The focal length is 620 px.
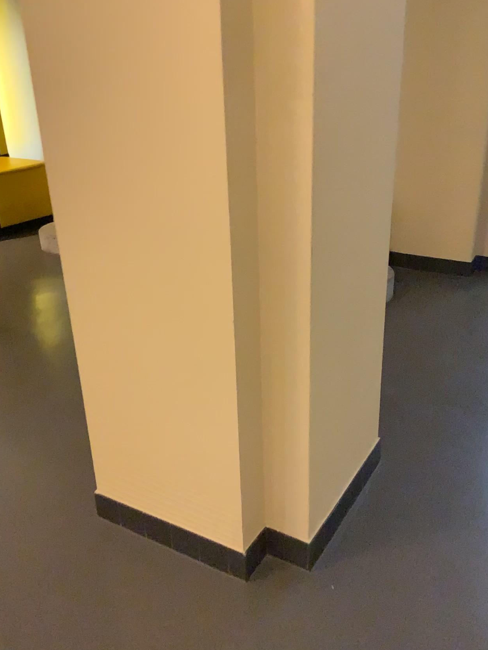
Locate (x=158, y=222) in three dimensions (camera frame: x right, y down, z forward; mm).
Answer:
(-196, -238, 1436)

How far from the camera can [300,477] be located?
1671 millimetres

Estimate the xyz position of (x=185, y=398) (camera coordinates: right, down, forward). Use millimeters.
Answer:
(-150, 188, 1613)

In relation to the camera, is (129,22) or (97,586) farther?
(97,586)

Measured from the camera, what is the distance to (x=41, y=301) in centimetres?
364

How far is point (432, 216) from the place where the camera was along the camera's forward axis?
376 centimetres

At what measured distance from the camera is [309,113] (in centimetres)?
130

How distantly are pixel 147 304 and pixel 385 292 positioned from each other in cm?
96

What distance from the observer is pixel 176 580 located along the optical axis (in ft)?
5.80

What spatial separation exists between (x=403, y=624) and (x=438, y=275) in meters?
2.58

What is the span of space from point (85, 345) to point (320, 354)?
0.65 meters

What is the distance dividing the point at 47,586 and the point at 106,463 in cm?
36

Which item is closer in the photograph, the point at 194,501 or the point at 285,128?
the point at 285,128

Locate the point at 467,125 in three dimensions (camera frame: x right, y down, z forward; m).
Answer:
(1.25, -1.12, 3.45)

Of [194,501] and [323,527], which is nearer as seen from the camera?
[194,501]

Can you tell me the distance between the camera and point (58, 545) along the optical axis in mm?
1901

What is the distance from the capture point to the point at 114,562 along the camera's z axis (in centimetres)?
183

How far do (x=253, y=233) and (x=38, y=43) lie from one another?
0.66 m

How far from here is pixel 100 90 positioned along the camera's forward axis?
137cm

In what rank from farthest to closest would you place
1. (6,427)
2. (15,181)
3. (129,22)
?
(15,181) > (6,427) > (129,22)

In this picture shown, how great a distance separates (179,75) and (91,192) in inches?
15.5

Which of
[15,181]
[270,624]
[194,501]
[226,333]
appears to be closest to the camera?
[226,333]

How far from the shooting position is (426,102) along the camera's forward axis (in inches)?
136
